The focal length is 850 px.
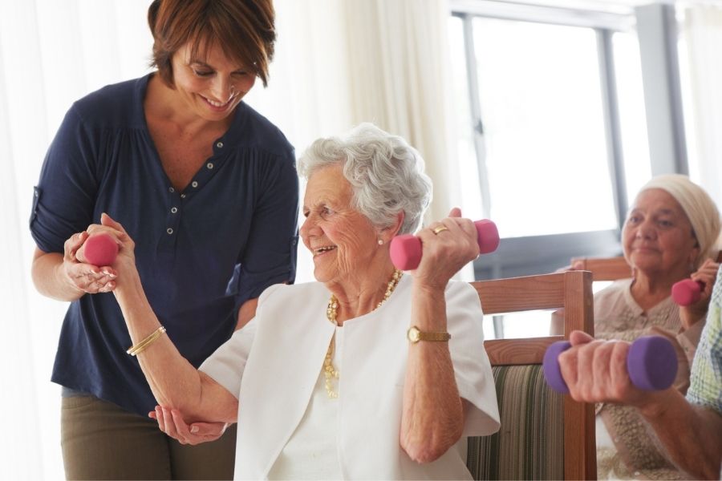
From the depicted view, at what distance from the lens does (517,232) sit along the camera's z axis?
506 centimetres

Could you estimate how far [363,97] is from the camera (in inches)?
147

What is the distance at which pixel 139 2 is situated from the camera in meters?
3.02

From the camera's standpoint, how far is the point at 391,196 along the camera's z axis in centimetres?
172

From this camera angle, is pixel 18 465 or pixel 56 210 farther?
pixel 18 465

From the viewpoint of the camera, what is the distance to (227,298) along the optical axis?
198 cm

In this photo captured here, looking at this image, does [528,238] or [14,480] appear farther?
[528,238]

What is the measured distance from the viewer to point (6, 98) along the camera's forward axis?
8.94 ft

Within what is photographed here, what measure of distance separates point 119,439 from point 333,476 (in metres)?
0.53

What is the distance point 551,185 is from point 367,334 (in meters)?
3.84

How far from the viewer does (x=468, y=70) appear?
16.0 ft

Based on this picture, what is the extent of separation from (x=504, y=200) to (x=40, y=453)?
314 centimetres

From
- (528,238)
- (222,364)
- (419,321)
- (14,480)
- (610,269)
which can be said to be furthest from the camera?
(528,238)

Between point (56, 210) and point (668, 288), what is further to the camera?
point (668, 288)

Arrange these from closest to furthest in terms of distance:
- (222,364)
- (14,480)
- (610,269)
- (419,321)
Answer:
(419,321) → (222,364) → (14,480) → (610,269)

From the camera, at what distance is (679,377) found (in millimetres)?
2537

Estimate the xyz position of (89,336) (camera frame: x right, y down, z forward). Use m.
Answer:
(-0.60, 0.21, 1.88)

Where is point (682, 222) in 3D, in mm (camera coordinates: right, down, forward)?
(1125, -63, 2969)

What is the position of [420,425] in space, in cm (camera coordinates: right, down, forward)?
(10, 31, 143)

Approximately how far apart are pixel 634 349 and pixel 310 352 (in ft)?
2.94

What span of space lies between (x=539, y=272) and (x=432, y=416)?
365 centimetres

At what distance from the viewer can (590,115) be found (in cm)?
551

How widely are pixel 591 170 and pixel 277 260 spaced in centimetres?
393
